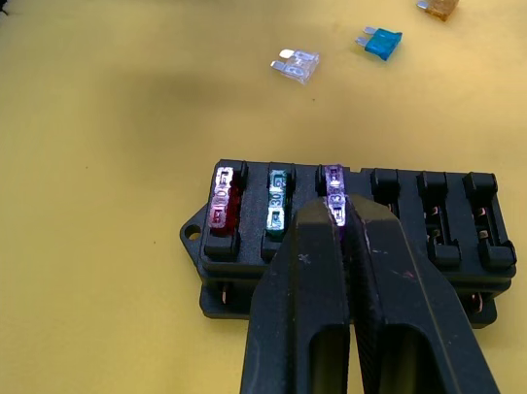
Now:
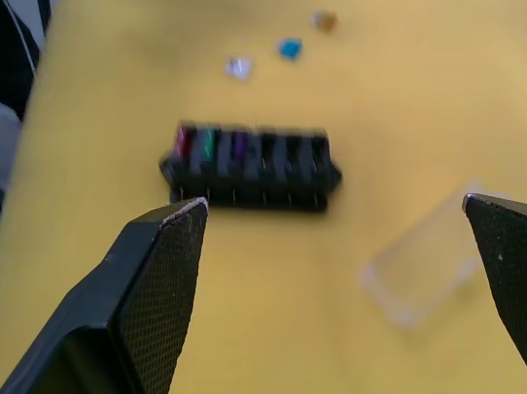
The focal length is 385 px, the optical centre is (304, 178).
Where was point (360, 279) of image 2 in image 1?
out of view
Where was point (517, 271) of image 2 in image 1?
on the gripper
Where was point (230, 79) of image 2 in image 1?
[280, 79]
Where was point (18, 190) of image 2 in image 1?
out of view
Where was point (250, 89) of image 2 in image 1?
[310, 100]
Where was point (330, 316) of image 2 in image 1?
out of view
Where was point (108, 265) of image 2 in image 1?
on the gripper
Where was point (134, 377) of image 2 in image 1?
on the gripper
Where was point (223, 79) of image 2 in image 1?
[268, 78]
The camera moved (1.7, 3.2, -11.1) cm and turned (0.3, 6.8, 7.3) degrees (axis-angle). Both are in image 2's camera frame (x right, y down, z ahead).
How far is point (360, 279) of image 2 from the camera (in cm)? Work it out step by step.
In image 1: out of view, so can't triangulate
Estimated depth ~ 21.0 cm
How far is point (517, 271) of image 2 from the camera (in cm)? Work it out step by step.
In image 1: it moves with the camera, so can't triangulate
Estimated depth ~ 8.0 cm
